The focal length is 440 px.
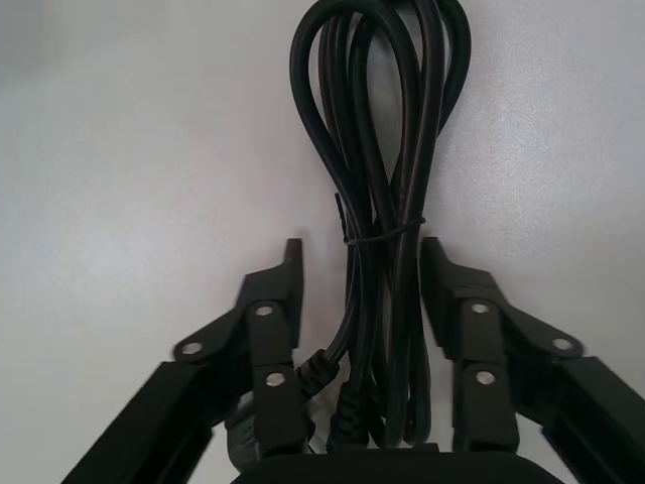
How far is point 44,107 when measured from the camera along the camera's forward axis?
184 millimetres

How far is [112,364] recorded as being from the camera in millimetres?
202

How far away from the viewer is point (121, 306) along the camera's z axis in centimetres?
19.6

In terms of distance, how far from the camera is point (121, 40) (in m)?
0.177

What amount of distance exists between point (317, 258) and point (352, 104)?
6.9cm

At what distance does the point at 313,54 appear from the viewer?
165 millimetres

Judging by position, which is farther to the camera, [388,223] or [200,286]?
[200,286]

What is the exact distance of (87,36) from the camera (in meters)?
0.177

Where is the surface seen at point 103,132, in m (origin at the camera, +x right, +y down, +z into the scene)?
(-0.090, -0.045, 0.183)

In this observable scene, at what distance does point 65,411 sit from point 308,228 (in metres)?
0.146

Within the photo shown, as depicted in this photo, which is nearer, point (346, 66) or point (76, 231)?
point (346, 66)

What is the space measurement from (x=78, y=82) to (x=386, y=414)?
178mm

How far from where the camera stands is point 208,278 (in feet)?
0.627

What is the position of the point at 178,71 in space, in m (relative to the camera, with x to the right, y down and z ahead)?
(-0.057, -0.068, 0.177)

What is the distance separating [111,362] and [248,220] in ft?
0.307

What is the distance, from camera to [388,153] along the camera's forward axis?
17.2 centimetres

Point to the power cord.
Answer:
[376,180]
